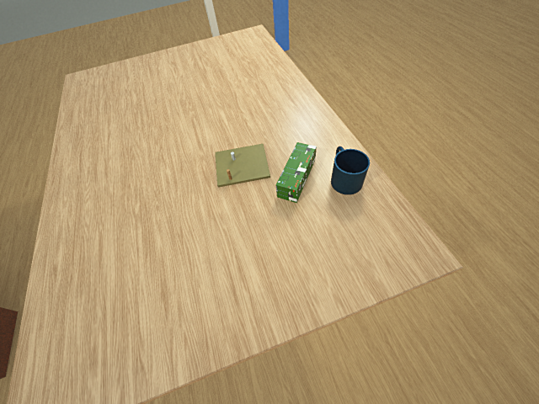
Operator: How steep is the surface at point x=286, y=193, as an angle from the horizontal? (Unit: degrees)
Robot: 90°
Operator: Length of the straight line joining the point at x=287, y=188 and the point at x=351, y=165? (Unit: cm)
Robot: 18.8 centimetres
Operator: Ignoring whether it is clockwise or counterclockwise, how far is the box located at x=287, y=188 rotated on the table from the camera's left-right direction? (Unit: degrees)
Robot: 67°
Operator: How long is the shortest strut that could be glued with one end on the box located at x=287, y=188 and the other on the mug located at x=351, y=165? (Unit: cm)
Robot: 5.1 centimetres
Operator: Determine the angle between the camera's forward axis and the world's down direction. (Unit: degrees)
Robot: 34°
